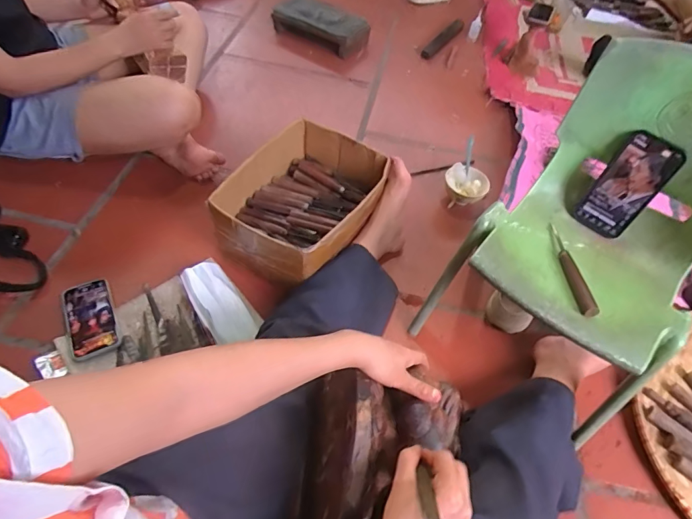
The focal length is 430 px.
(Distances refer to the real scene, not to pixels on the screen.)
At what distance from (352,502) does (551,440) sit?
29.8 cm

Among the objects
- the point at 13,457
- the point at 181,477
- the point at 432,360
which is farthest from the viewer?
the point at 432,360

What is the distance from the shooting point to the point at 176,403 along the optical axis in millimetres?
344

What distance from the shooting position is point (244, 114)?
1171 mm

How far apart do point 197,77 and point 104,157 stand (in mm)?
349

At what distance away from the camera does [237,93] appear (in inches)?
46.28

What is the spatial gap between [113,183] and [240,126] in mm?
369

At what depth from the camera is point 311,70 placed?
131.7 centimetres

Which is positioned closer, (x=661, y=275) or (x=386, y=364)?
(x=386, y=364)

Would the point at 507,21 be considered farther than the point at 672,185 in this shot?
Yes

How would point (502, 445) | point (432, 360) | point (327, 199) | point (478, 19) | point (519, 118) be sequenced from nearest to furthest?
point (502, 445)
point (432, 360)
point (327, 199)
point (519, 118)
point (478, 19)

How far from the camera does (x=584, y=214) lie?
696 mm

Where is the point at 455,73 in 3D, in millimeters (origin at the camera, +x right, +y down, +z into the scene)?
(350, -595, 1373)

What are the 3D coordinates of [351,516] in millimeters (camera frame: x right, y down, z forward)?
(6, 271, 452)

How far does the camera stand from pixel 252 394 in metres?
0.398

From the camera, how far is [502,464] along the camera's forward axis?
53.1 cm

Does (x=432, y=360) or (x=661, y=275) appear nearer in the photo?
(x=661, y=275)

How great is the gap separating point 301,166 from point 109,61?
43.9 cm

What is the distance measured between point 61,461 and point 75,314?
1.887 ft

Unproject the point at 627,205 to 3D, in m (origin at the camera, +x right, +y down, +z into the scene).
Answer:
(0.436, -0.083, 0.656)

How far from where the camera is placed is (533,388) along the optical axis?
0.675 meters

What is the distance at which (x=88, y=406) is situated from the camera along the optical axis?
29.4 cm

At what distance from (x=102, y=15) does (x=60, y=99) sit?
299 millimetres
